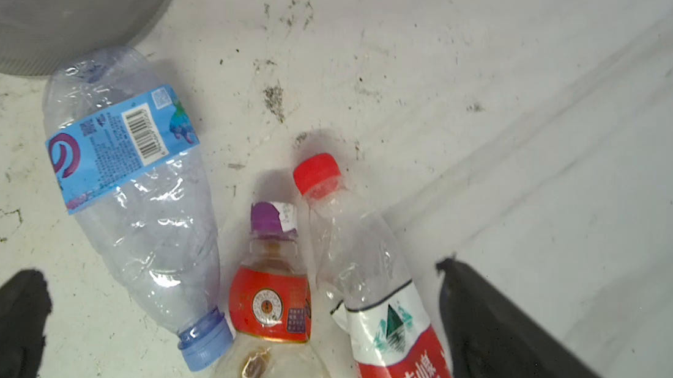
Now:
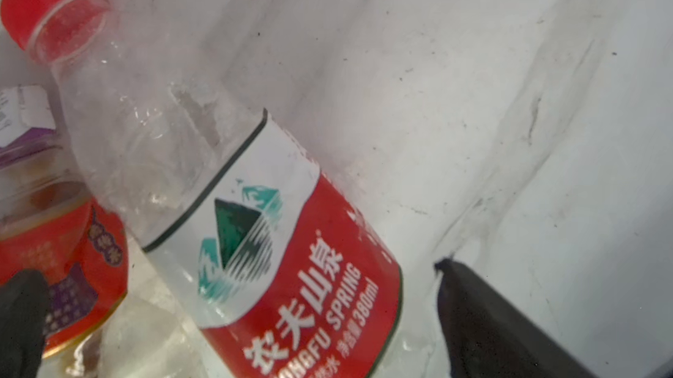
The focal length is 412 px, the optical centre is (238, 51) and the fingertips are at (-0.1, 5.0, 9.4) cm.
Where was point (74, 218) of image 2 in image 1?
[305, 282]
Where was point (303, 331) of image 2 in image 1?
out of view
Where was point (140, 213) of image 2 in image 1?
[349, 293]
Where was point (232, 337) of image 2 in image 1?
[381, 374]
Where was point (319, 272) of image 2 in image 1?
[424, 369]
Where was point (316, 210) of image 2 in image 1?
[426, 339]
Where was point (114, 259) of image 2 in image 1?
[309, 314]
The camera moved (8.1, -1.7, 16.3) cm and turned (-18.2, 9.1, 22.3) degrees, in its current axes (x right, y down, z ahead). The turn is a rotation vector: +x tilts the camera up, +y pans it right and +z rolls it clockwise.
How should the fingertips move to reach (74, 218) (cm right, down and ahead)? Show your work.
In image 1: (305, 282)
Lens distortion: small
With the camera's turn undone = (305, 282) rotated by (18.2, -9.1, -22.3) degrees = (285, 107)
Disparity in x = 285 − 74 = 211 px
Pixels from centre = 285 − 238 = 47 px
Depth = (focal length × move right − pixels from centre × move ahead) / disparity = (412 × 8.1 − 47 × 16.3) / 211 = (3337.2 − 766.1) / 211 = 2571.1 / 211 = 12.2 cm
Right of the camera ≈ -4.8 cm
Down from the camera ≈ 4.7 cm
Offset = (right, down, depth) − fingertips = (-4.8, 4.7, 12.2) − (-0.1, 5.0, 9.4) = (-4.7, -0.3, 2.8) cm
Would closing now pinch that exact spot? no
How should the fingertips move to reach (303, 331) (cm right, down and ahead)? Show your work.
In image 1: out of view, so can't triangulate
Depth ≈ 10.9 cm
Right of the camera ≈ 1.7 cm
Down from the camera ≈ 7.0 cm
Offset = (right, down, depth) − fingertips = (1.7, 7.0, 10.9) − (-0.1, 5.0, 9.4) = (1.8, 2.0, 1.5) cm
Would closing now pinch that exact spot? no
